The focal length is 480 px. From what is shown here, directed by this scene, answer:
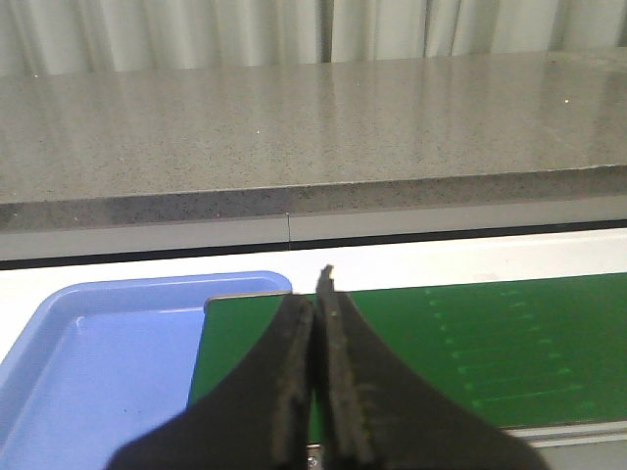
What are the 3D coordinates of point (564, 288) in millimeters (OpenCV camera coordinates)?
(222, 67, 430)

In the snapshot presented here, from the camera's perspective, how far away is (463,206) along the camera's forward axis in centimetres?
60.5

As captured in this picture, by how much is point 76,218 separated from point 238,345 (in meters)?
0.309

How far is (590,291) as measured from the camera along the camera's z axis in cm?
42.5

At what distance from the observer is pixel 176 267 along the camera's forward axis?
59.8 cm

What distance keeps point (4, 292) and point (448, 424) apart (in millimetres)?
638

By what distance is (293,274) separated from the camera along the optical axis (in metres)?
0.579

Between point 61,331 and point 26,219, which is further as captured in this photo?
point 26,219

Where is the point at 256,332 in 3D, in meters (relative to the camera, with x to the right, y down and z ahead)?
(-0.049, 0.100, 0.404)

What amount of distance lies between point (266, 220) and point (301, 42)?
0.668 m

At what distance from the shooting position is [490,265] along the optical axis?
57.9cm

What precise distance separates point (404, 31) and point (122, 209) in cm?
81.1

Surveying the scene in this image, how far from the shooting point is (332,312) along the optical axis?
10.1 cm

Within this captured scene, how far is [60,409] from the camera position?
0.423 meters

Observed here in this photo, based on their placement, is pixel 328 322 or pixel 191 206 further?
pixel 191 206

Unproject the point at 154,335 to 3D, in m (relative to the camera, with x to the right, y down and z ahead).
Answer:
(-0.165, 0.126, 0.498)

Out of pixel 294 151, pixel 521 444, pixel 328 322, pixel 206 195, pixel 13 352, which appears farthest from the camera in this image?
pixel 294 151

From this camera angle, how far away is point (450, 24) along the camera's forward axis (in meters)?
1.117

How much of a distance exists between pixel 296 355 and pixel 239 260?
1.742ft

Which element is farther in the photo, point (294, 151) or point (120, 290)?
point (294, 151)

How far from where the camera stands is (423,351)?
37.9 centimetres

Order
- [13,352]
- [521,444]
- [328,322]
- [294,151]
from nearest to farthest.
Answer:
[521,444] → [328,322] → [13,352] → [294,151]

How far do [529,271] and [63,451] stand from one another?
1.649ft
